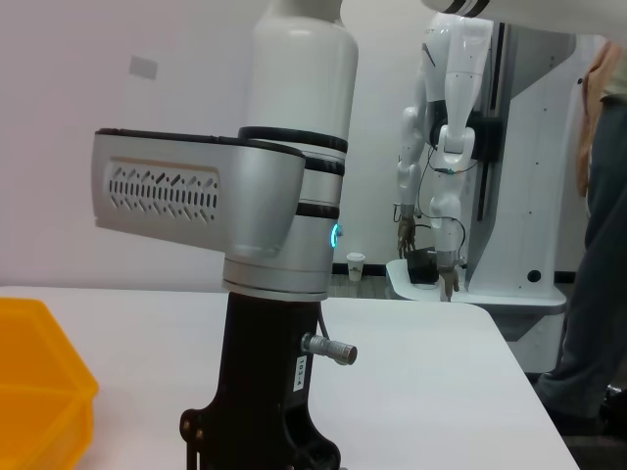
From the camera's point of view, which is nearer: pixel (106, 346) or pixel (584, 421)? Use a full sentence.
Of pixel (106, 346) and pixel (584, 421), nearest the camera position is pixel (106, 346).

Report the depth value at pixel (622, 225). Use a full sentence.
The scene depth at pixel (622, 225) is 1.43 metres.

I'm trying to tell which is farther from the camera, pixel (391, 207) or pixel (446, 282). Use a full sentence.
Of pixel (391, 207) and pixel (446, 282), the one farther from the camera is pixel (391, 207).

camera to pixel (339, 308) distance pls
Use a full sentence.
From the viewpoint of this photo, pixel (339, 308) is 0.68 metres away.

